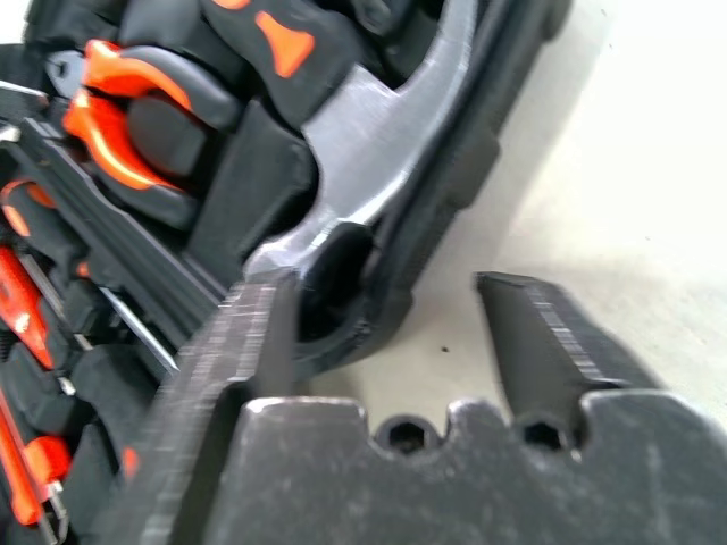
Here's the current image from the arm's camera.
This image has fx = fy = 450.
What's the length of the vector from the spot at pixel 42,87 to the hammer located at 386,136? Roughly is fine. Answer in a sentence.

The spot at pixel 42,87 and the hammer located at 386,136 sit about 196 mm from each other.

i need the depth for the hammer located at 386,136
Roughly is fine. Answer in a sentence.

The hammer located at 386,136 lies at roughly 108 mm from the camera.

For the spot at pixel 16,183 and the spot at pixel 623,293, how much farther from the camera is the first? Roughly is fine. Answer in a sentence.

The distance from the camera to the spot at pixel 16,183 minus the distance to the spot at pixel 623,293 comes out to 109 mm.

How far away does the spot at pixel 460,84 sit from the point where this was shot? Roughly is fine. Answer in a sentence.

The spot at pixel 460,84 appears at a camera distance of 99 mm.

